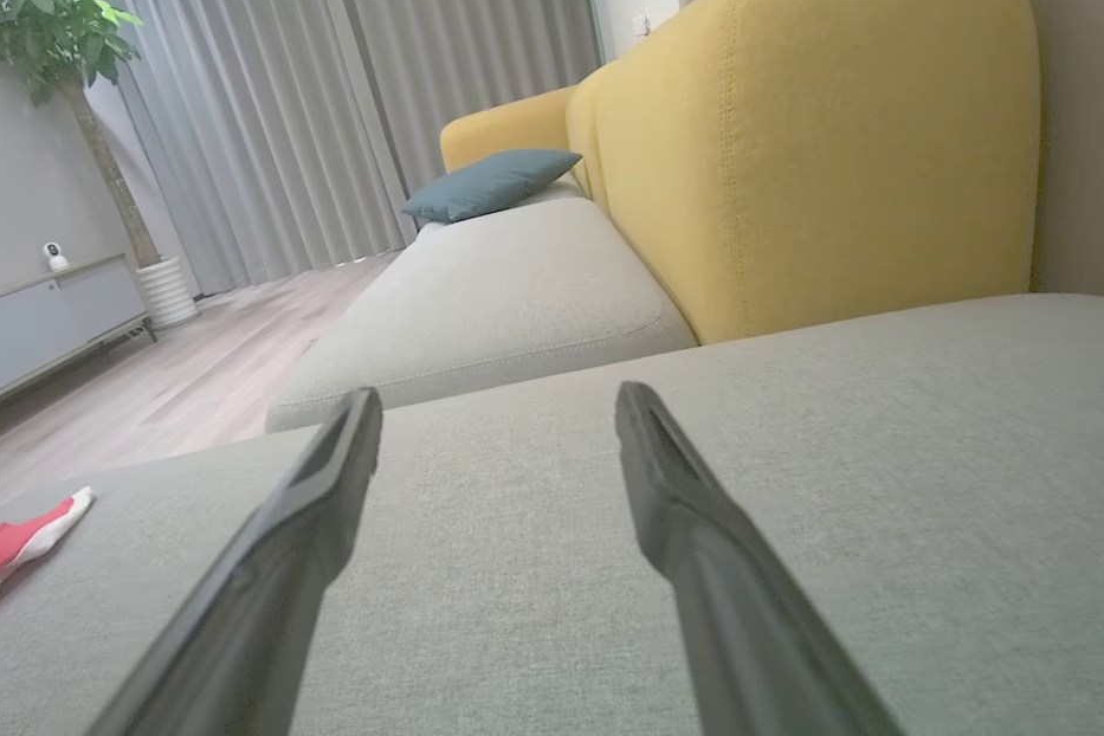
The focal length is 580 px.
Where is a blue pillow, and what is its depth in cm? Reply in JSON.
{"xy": [476, 189], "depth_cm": 173.7}
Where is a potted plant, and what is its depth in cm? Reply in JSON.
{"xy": [45, 24], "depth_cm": 274.0}
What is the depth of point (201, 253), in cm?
405.0
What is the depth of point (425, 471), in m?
0.39
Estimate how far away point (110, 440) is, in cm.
178.8
